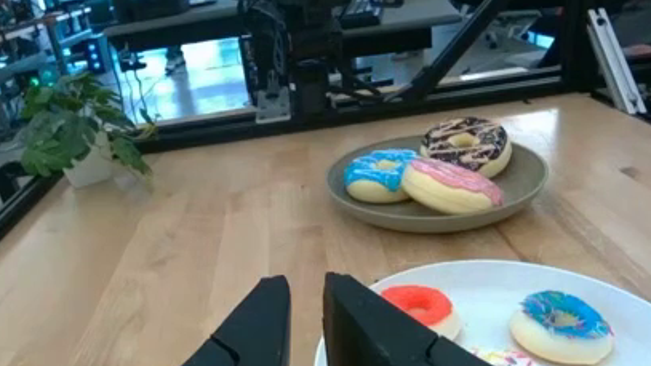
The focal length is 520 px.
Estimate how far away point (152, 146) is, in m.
0.815
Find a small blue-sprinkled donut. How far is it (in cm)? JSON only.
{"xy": [562, 330], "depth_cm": 29.9}
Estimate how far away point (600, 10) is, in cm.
65.3
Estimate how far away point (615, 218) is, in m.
0.428
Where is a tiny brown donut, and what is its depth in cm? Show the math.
Pixel: (466, 143)
Opposite edges: (432, 129), (510, 156)
Apparent span = sqrt((510 - 432)^2 + (156 - 129)^2) = 83 px
Physical span ≈ 8.3 cm
Distance = focal length * physical span / apparent span = 520 * 8.3 / 83 = 52.0 cm
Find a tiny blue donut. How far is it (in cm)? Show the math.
Pixel: (373, 173)
Opposite edges: (344, 175), (402, 175)
Apparent span = 402 - 344 = 58 px
Physical span ≈ 5.5 cm
Distance = focal length * physical span / apparent span = 520 * 5.5 / 58 = 49.3 cm
